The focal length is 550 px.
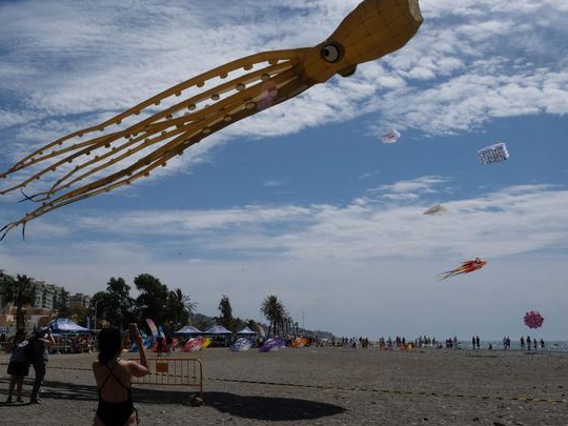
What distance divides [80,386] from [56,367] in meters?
12.5

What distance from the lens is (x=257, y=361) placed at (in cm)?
3603

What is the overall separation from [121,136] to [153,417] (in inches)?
250

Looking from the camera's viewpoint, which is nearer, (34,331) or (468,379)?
(34,331)

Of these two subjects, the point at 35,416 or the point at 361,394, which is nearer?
the point at 35,416

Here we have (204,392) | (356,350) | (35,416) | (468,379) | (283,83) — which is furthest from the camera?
(356,350)

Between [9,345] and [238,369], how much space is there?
3612cm

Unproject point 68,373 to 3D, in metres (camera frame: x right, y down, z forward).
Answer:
(-9.52, 7.13, 23.31)

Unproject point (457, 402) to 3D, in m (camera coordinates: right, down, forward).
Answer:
(4.25, 4.72, 14.29)

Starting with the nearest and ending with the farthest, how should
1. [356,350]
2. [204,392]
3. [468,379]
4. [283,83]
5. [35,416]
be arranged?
[35,416]
[283,83]
[204,392]
[468,379]
[356,350]

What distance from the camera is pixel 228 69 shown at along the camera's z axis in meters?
12.1

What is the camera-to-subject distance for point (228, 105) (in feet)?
42.2

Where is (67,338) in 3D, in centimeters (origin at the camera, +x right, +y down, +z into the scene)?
(-2508, 1453, 6113)

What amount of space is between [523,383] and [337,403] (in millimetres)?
10759

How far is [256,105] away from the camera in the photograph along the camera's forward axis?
13.3 m

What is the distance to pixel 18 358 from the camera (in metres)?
13.3

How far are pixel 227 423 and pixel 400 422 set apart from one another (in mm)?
3394

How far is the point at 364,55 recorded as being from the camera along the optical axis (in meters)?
12.3

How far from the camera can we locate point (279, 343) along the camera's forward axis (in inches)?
2557

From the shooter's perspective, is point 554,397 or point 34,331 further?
point 554,397

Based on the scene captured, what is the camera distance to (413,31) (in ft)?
38.5

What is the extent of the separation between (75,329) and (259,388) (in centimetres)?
3587

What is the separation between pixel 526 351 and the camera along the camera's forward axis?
67268 mm
